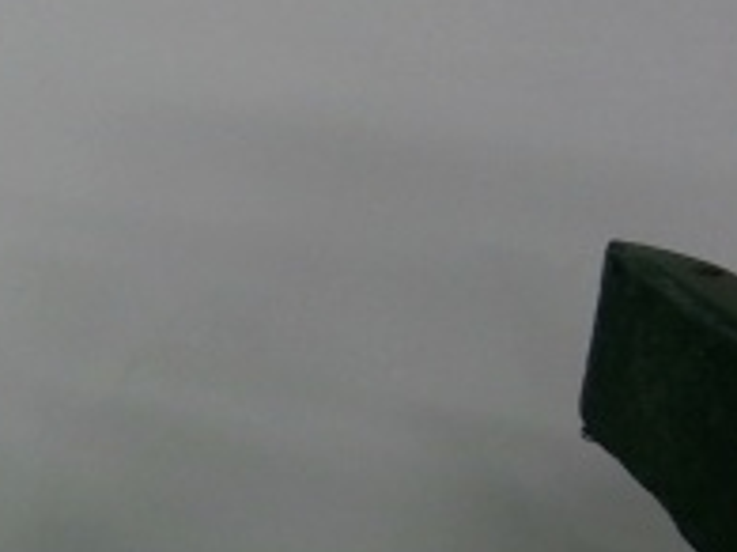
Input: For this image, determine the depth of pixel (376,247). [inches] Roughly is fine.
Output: About 6 inches.
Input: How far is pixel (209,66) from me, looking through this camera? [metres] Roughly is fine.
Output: About 0.16 metres.
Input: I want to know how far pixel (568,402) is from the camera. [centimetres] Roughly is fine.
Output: About 13 centimetres.
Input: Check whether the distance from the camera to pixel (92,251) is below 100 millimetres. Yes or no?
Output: No.
